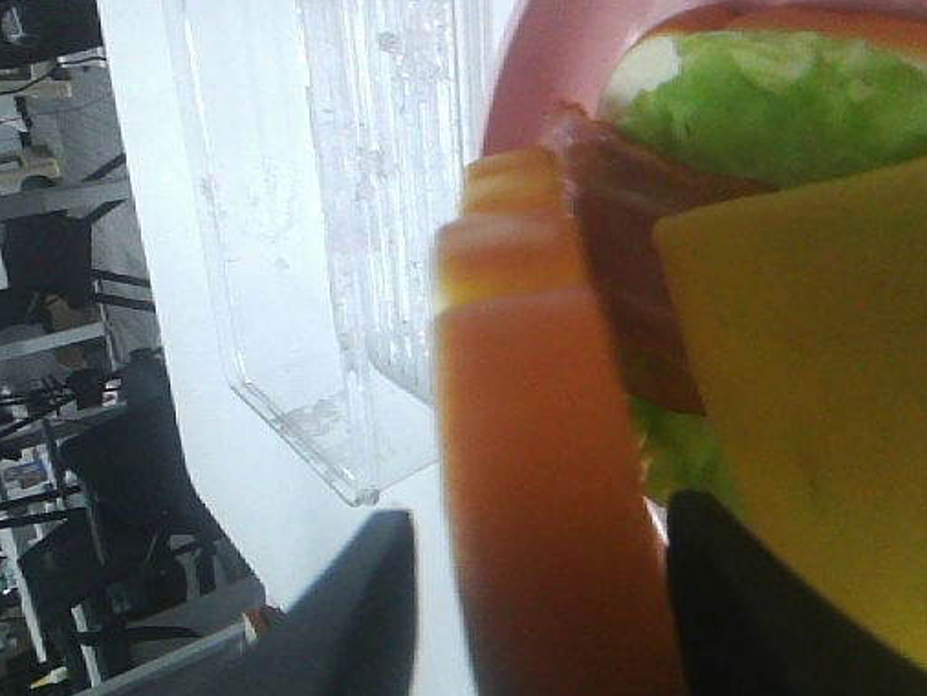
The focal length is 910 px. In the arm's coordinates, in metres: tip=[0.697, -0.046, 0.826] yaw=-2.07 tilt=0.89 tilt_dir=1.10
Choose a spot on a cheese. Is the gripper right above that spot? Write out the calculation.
Cheese: pixel (874, 398)
Spot straight below the gripper: (798, 429)
Error right in the image: about 0.013 m
Error up in the image: about 0.012 m
Image right, in the arm's axes = (cos(yaw), sin(yaw)) = (cos(-2.07), sin(-2.07)) = (-0.479, -0.878)
Image up, in the arm's axes = (-sin(yaw), cos(yaw)) = (0.878, -0.479)
Move = error right * image right + error up * image up = 0.013 * (-0.479, -0.878) + 0.012 * (0.878, -0.479) = (0.004, -0.017) m
New position = tip + move = (0.697, -0.046) + (0.004, -0.017) = (0.701, -0.063) m
Length of the move = sqrt(0.004^2 + (-0.017)^2) = 0.017 m
Lined up (within 0.02 m)? 0.017 < 0.02, so yes
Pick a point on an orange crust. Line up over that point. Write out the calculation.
Orange crust: pixel (554, 583)
Spot straight below the gripper: (798, 429)
Error right in the image: about 0.017 m, after correcting for the viewing angle (in raw pixels, the point is left of the landing spot)
Error up in the image: about 0.013 m, after correcting for the viewing angle (in raw pixels, the point is below the landing spot)
Image right, in the arm's axes = (cos(yaw), sin(yaw)) = (cos(-2.07), sin(-2.07)) = (-0.479, -0.878)
Image up, in the arm's axes = (-sin(yaw), cos(yaw)) = (0.878, -0.479)
Move = error right * image right + error up * image up = 0.017 * (-0.479, -0.878) + 0.013 * (0.878, -0.479) = (0.003, -0.021) m
New position = tip + move = (0.697, -0.046) + (0.003, -0.021) = (0.700, -0.067) m
Length of the move = sqrt(0.003^2 + (-0.021)^2) = 0.021 m
Lined up before the move (within 0.02 m)? 0.021 >= 0.02, so no
